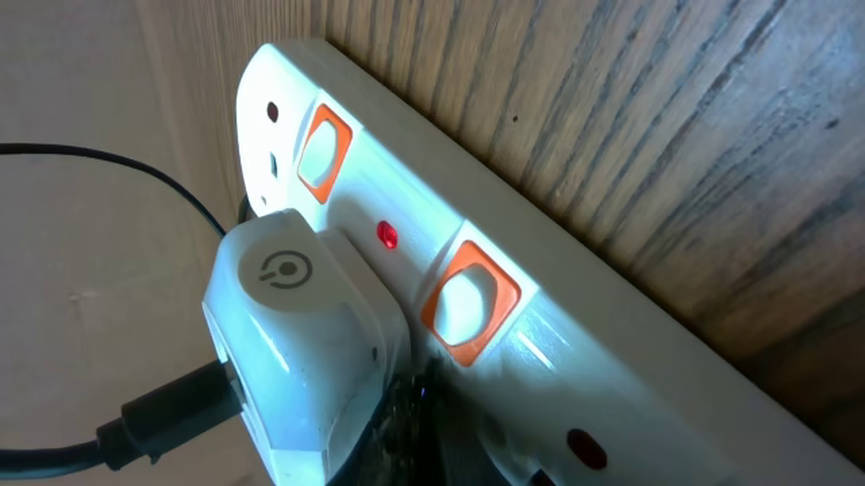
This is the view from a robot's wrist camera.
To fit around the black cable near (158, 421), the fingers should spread 1 cm.
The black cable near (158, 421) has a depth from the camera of 8 cm.
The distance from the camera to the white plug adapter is 8 cm.
